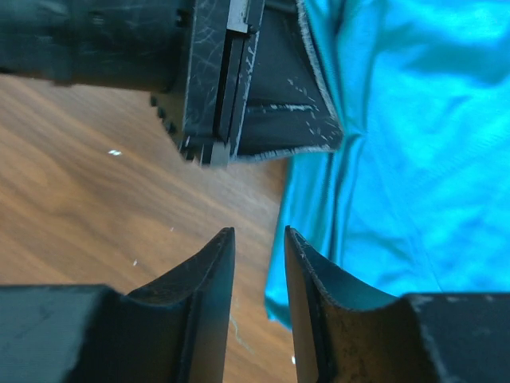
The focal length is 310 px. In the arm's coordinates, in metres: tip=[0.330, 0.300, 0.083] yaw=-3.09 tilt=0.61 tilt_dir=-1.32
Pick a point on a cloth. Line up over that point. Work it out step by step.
Cloth: at (406, 207)
Where the gripper would land: (272, 196)
Gap right in the image ≈ 0.087 m
Gap up in the image ≈ -0.003 m
Image right, in the arm's axes = (cos(yaw), sin(yaw)) = (cos(-3.09), sin(-3.09)) = (-0.999, -0.052)
Image up, in the arm's axes = (-sin(yaw), cos(yaw)) = (0.052, -0.999)
Move = gap right × image right + gap up × image up = 0.087 × (-0.999, -0.052) + (-0.003) × (0.052, -0.999) = (-0.087, -0.002) m
New position = tip + move = (0.330, 0.300) + (-0.087, -0.002) = (0.243, 0.298) m
Length of the move = √((-0.087)² + (-0.002)²) = 0.087 m
Already lined up (within 0.02 m)? 0.087 ≥ 0.02, so no
